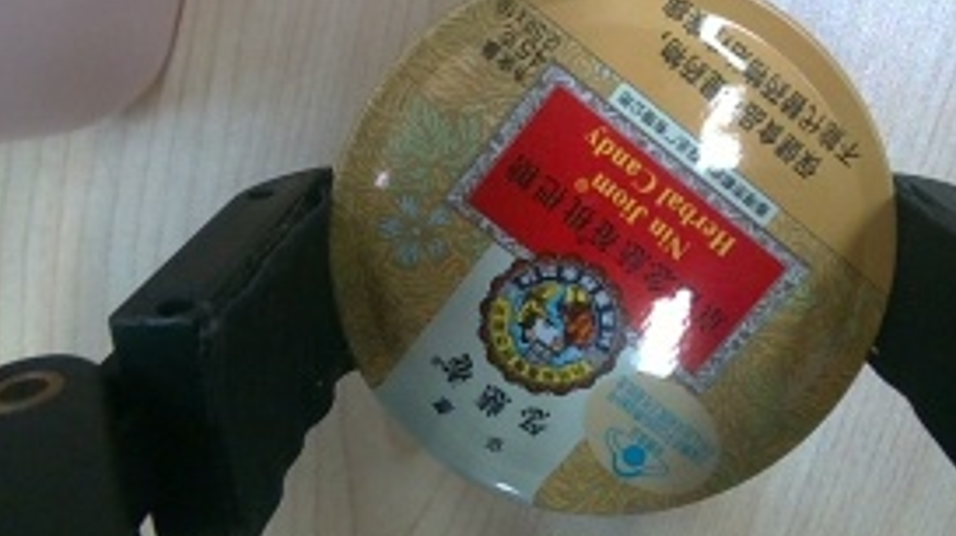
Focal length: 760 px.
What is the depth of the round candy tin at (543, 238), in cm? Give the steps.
Real span ≈ 6.8 cm
Edge pixels: (334, 238), (894, 238)
Apparent span = 894 − 334 = 560 px
Depth = focal length × real span / apparent span = 760 × 6.8 / 560 = 9.2 cm
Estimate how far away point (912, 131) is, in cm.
13.8
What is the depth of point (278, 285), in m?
0.079
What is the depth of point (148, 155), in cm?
14.6
